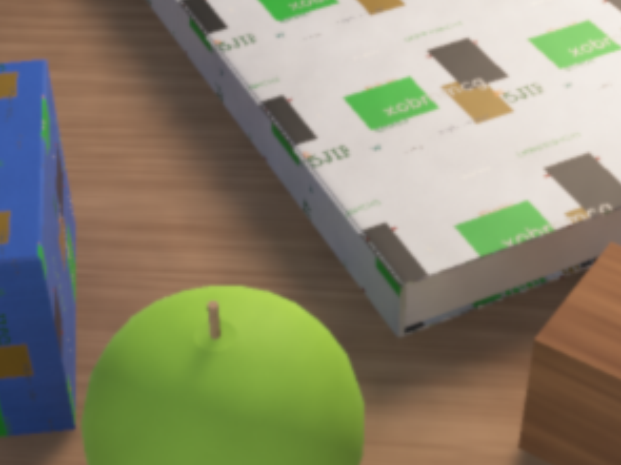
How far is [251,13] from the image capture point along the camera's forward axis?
0.474 metres

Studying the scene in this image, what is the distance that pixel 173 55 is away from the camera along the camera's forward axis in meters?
0.496

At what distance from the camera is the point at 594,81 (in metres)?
0.441

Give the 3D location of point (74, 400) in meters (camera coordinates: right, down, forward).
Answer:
(-0.065, 0.047, 0.367)

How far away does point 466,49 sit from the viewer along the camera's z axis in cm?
45.5

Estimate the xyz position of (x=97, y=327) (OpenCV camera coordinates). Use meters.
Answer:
(-0.063, 0.028, 0.393)

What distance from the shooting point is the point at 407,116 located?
42.9 centimetres

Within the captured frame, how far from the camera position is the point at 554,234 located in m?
0.393

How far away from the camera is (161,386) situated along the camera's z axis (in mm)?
297

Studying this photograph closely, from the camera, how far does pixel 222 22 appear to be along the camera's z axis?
0.470 m

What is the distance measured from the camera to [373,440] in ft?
1.186

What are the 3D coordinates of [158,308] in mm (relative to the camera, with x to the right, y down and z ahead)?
(-36, 18, 317)
